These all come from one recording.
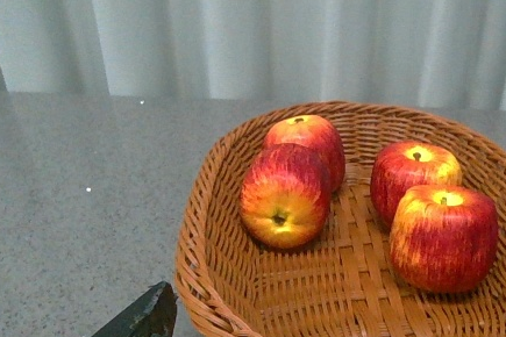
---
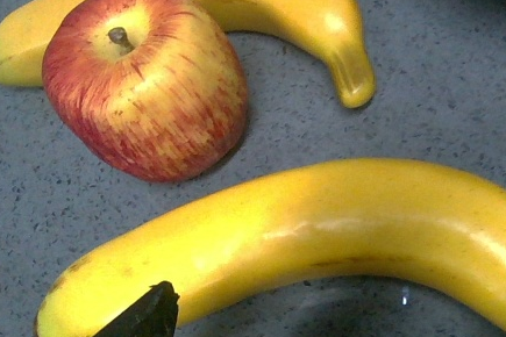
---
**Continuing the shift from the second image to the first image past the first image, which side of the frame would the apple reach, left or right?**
Right

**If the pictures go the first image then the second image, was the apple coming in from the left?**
No

